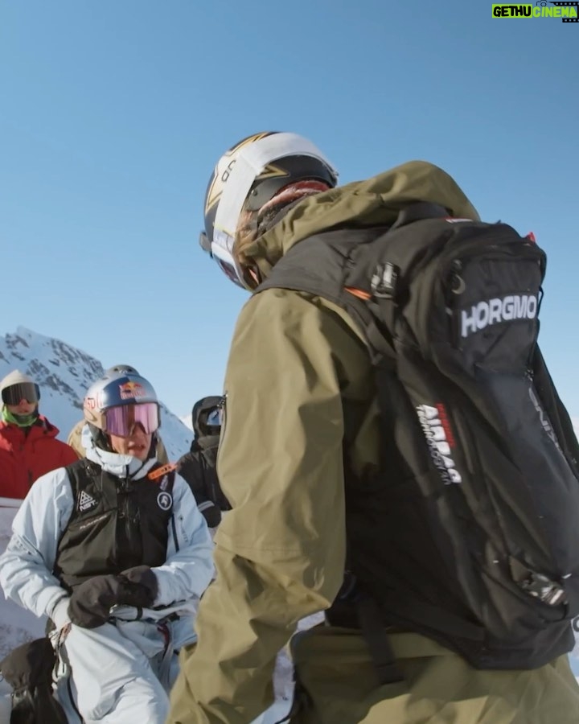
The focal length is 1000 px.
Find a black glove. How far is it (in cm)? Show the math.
Position in the image: (111, 594)
Endpoints: (68, 612), (155, 577)
Size in the image = sqrt((155 - 68)^2 + (612 - 577)^2) = 94 px
True size: about 24.7 cm
Depth = focal length * true size / size in the image = 1000 * 24.7 / 94 = 262.8 cm
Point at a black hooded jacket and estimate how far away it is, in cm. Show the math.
Position in the image: (204, 463)
Endpoints: (201, 399), (209, 526)
Size in the image = sqrt((209 - 201)^2 + (526 - 399)^2) = 127 px
True size: about 55.0 cm
Depth = focal length * true size / size in the image = 1000 * 55.0 / 127 = 433.1 cm
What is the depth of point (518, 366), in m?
1.557
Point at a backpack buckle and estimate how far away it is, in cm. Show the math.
Position in the image: (544, 589)
Endpoints: (525, 579), (567, 601)
Size in the image = sqrt((567 - 525)^2 + (601 - 579)^2) = 47 px
True size: about 6.8 cm
Depth = focal length * true size / size in the image = 1000 * 6.8 / 47 = 144.7 cm
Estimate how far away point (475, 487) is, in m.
1.471
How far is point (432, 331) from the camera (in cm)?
147.5
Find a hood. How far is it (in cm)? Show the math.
Position in the image: (360, 207)
Endpoints: (248, 246), (453, 180)
Size in the image = sqrt((453 - 248)^2 + (246 - 180)^2) = 215 px
True size: about 34.6 cm
Depth = focal length * true size / size in the image = 1000 * 34.6 / 215 = 160.9 cm
